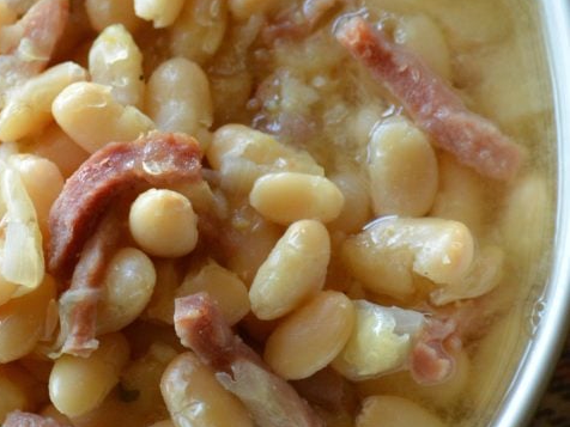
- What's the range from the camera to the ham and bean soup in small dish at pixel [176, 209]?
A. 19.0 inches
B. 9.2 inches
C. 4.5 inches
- B
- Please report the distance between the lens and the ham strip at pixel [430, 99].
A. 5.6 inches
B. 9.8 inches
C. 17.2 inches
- B
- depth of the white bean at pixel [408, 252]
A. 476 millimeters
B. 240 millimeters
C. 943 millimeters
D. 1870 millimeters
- B
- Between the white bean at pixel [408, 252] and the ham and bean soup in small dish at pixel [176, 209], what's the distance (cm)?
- 2.9 centimeters
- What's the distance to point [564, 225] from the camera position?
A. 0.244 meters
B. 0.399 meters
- A
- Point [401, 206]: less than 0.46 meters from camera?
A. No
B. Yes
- B
